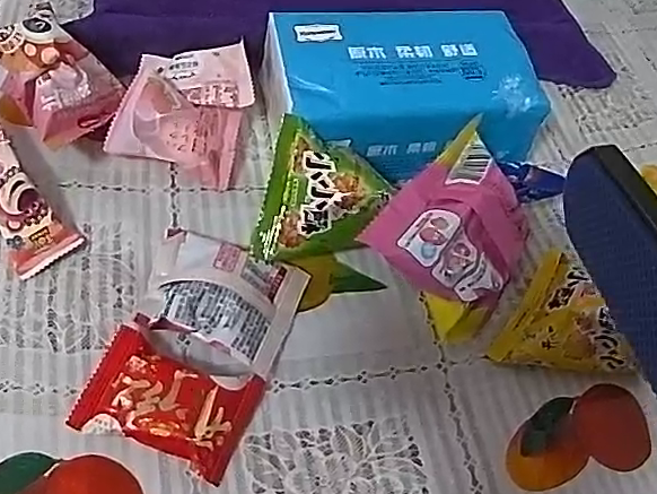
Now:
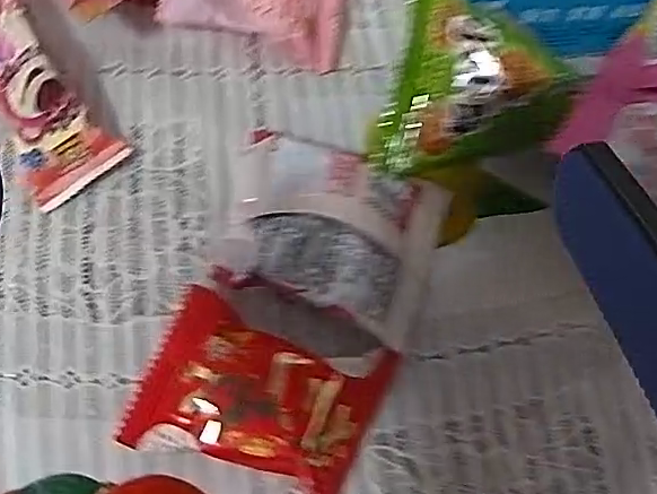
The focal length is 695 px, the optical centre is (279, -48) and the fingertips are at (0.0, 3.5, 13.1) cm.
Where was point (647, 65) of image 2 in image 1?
[446, 184]
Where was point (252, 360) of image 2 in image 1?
[159, 373]
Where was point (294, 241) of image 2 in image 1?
[189, 298]
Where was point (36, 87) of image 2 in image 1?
[18, 194]
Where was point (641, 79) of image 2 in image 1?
[439, 194]
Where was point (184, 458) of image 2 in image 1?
[113, 441]
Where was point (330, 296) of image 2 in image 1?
[213, 336]
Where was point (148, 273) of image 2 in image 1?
[93, 320]
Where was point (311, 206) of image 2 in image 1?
[202, 276]
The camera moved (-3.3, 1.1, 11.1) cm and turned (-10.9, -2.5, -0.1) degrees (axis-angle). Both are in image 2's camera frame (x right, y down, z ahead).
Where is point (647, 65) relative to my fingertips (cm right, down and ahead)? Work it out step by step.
Match in image 1: (446, 184)
Lens distortion: too large to triangulate
Estimated depth ~ 20.7 cm
Right of the camera ~ 12.3 cm
Down from the camera ~ 3.7 cm
Offset = (right, down, depth) - fingertips = (12.3, 3.7, 20.7) - (0.0, 3.5, 13.1) = (12.3, 0.2, 7.6) cm
If I closed now, would that point be between the fingertips? no
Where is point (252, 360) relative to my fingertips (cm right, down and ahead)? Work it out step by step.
Match in image 1: (159, 373)
Lens distortion: too large to triangulate
Estimated depth ~ 17.3 cm
Right of the camera ~ -0.8 cm
Down from the camera ~ 11.6 cm
Offset = (right, down, depth) - fingertips = (-0.8, 11.6, 17.3) - (0.0, 3.5, 13.1) = (-0.8, 8.1, 4.2) cm
If I closed now, would that point be between the fingertips? no
